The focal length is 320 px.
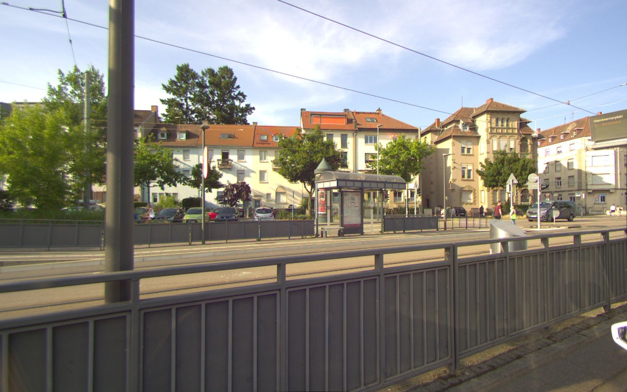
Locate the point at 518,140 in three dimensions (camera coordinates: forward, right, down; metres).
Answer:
(50.65, 31.85, -8.69)

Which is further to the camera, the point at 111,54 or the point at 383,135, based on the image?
the point at 383,135

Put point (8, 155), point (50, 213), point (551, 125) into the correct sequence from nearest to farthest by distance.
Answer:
point (50, 213), point (8, 155), point (551, 125)

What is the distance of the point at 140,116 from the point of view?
47.7 meters

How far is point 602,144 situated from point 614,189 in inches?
2784

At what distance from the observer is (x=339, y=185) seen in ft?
52.7

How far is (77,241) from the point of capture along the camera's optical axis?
35.3ft

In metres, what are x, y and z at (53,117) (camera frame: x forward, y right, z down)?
(20.17, -16.50, -4.89)

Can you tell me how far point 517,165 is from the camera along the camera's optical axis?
1598 inches

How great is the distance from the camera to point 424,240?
14.1 metres

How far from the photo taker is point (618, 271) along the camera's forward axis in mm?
4141

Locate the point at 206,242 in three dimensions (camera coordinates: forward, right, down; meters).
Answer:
(12.31, -4.18, 1.61)

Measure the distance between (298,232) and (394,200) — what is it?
35.5 metres

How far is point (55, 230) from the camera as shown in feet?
34.4

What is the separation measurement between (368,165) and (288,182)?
13.5 metres

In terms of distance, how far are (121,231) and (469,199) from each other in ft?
169

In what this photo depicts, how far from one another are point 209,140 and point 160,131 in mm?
7945

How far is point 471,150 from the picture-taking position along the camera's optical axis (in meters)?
51.9

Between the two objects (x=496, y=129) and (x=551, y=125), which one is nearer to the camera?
(x=496, y=129)

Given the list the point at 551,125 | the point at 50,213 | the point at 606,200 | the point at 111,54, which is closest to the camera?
the point at 111,54

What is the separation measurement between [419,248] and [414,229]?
705 centimetres

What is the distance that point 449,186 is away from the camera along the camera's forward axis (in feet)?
169

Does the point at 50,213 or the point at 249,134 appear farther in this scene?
the point at 249,134
